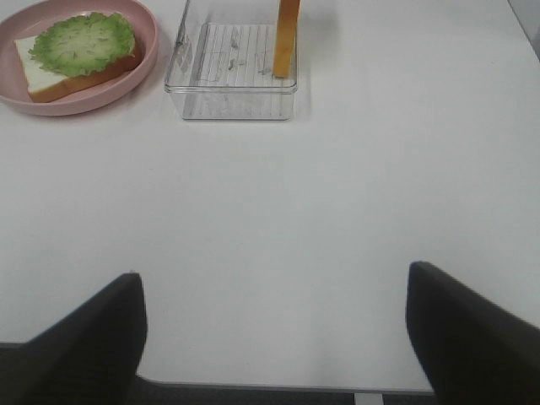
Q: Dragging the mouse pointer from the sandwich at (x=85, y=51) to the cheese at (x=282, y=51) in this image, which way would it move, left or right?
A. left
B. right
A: B. right
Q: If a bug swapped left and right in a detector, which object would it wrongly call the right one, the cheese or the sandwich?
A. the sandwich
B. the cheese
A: A. the sandwich
